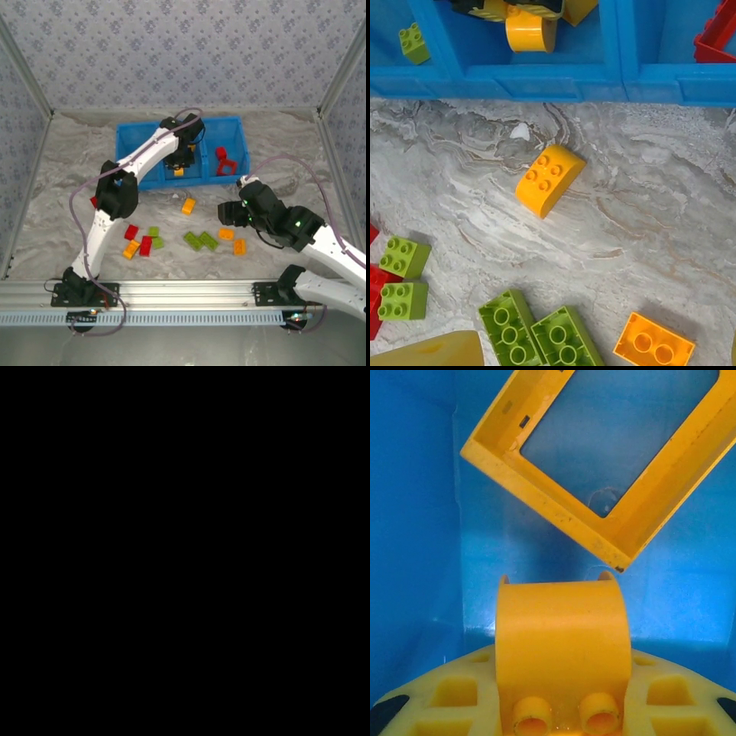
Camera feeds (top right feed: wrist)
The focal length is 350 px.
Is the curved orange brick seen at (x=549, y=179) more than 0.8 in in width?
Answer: Yes
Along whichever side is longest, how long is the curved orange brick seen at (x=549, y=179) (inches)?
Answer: 2.4
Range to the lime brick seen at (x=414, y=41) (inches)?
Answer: 14.8
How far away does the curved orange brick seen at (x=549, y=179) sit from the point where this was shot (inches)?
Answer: 11.6
